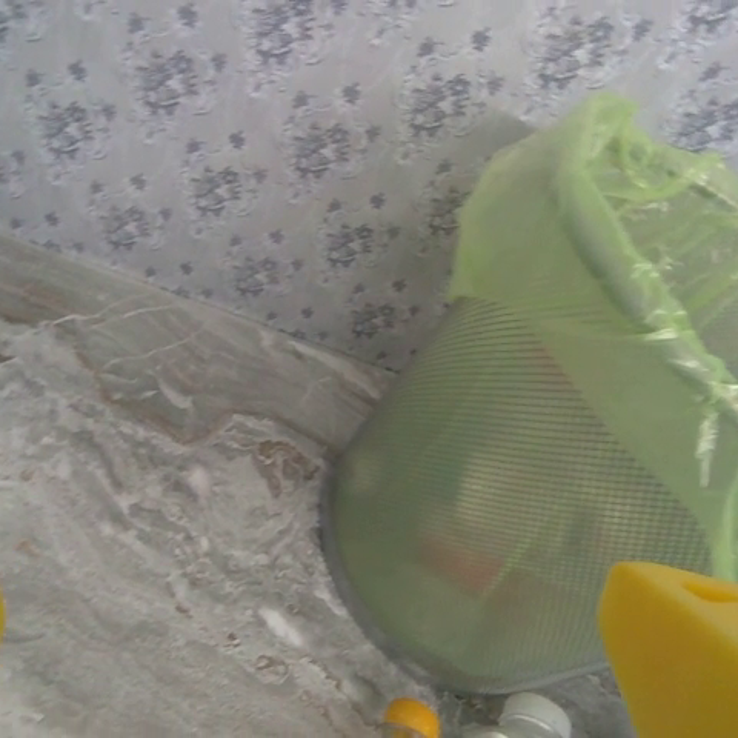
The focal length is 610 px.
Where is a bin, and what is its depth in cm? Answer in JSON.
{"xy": [529, 508], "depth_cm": 27.2}
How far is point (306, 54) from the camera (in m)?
0.391
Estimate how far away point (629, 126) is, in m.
0.331
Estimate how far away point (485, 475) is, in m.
0.289
